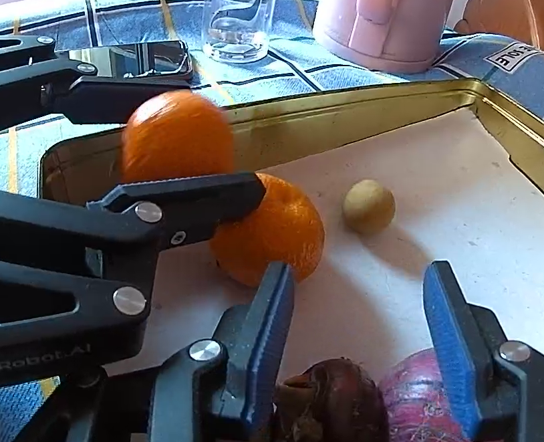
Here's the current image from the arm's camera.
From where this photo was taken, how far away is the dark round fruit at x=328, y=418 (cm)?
10
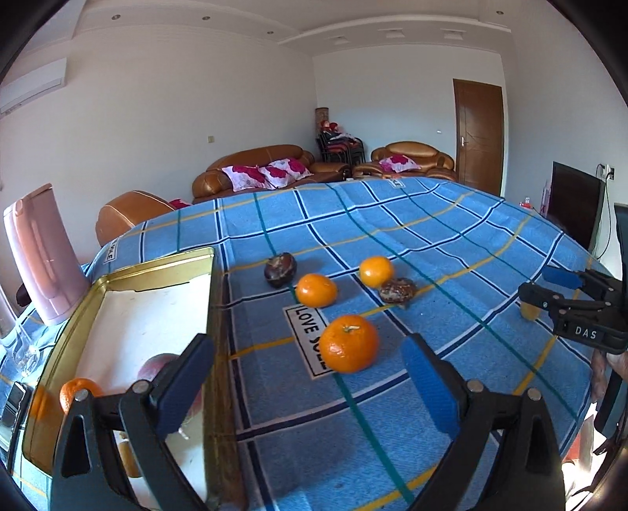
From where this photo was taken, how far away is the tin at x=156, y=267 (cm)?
28
